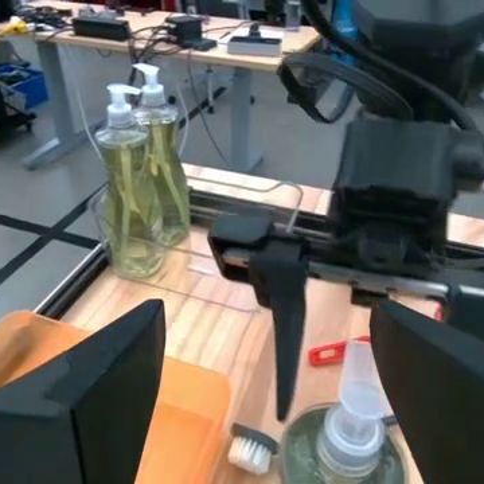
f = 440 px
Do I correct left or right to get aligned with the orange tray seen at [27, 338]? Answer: left
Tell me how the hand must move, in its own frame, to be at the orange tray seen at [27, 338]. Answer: left 233 mm, then down 198 mm, then forward 309 mm
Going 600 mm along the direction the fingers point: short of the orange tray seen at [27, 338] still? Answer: nope
